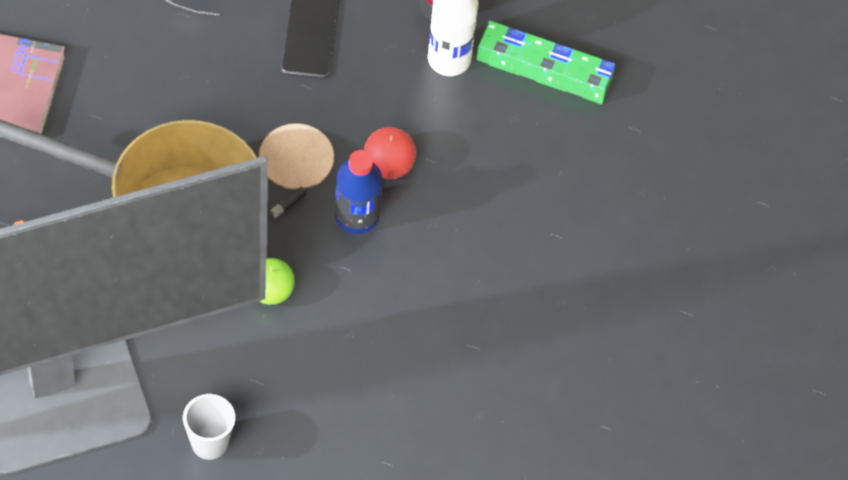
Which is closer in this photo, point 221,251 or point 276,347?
point 221,251

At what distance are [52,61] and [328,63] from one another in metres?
0.384

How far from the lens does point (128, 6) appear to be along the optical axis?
4059mm

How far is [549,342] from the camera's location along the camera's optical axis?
383.6 centimetres

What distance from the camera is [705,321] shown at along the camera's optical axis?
3.864 metres

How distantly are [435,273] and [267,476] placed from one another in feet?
1.232

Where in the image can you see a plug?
(288,201)

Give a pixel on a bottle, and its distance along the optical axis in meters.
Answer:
(358, 194), 3.809 meters

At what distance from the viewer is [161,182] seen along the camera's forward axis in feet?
12.856

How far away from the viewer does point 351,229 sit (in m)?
3.891

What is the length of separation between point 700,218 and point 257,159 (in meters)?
0.795

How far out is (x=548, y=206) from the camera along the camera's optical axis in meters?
3.937

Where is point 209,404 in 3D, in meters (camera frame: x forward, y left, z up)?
(3.698, 0.276, -0.212)

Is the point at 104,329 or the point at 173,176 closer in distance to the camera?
the point at 104,329

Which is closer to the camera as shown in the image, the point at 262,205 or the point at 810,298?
the point at 262,205

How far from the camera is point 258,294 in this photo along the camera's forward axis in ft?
12.092

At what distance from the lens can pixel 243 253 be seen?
3576 millimetres

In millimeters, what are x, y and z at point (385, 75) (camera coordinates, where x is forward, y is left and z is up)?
(4026, 54, 231)

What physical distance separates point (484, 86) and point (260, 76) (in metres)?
0.314
